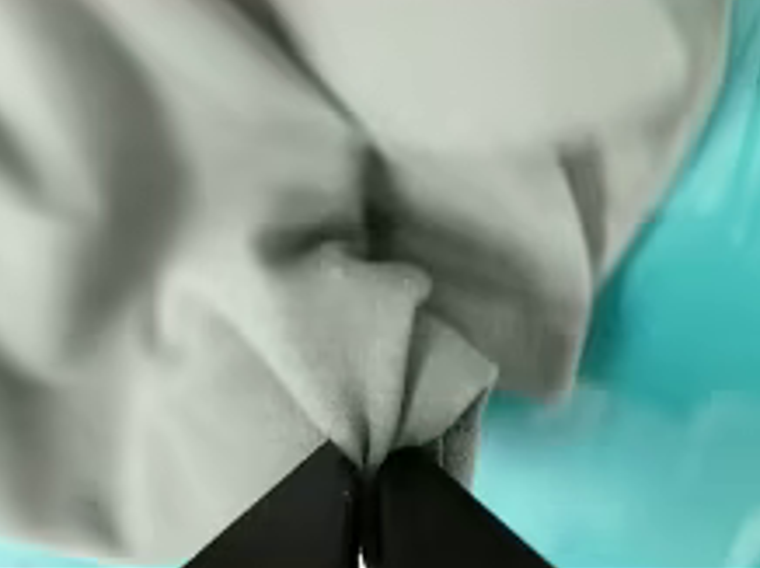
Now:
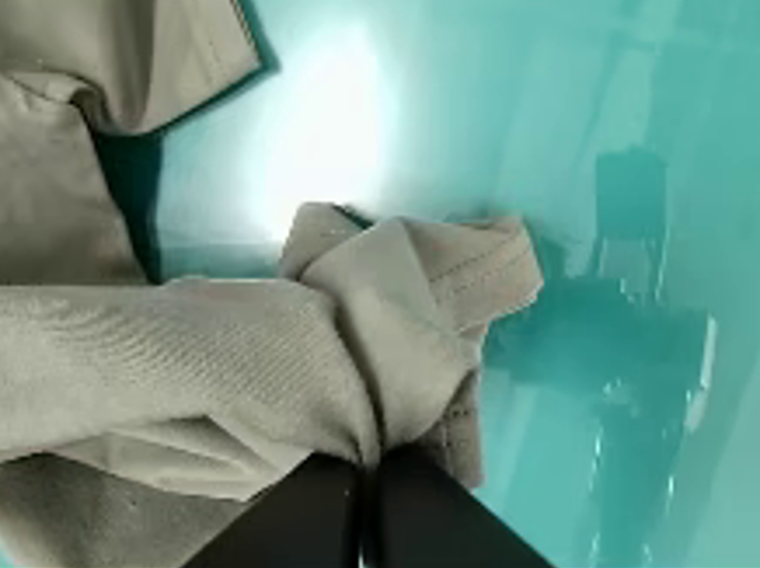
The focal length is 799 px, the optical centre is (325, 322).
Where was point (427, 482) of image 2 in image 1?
on the gripper
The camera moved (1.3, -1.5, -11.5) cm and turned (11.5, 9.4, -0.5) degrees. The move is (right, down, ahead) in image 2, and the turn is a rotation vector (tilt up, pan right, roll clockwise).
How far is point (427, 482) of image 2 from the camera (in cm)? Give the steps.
Match in image 1: it moves with the camera, so can't triangulate
Depth ≈ 13.6 cm
